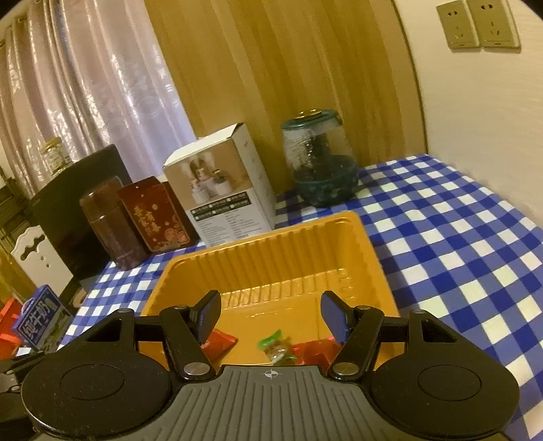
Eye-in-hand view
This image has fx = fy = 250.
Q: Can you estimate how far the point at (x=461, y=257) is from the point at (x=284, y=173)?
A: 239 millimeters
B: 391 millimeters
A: B
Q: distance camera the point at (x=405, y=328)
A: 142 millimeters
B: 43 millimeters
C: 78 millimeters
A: C
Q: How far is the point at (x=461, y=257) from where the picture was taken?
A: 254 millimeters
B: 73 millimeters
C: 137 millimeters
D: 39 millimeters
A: A
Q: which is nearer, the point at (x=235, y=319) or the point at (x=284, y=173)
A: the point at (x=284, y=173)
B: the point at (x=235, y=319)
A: B
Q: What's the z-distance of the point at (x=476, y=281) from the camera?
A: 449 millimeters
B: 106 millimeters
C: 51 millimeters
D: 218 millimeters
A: D
